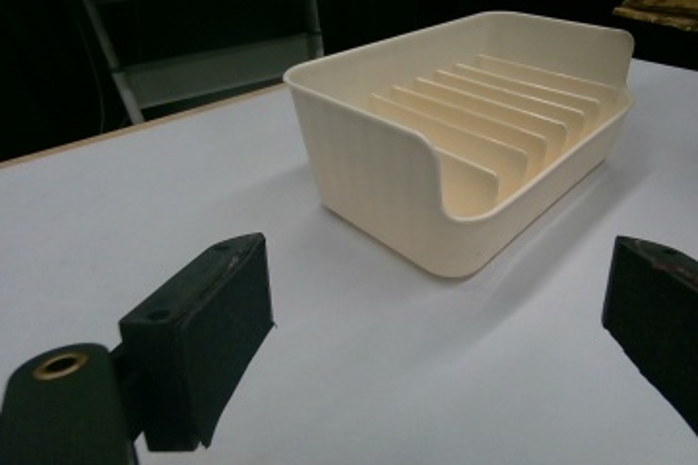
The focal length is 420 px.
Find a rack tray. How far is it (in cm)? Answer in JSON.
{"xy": [394, 165], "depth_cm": 21.0}
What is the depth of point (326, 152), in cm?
25.0
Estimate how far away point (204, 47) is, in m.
1.500
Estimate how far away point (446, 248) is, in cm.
22.3
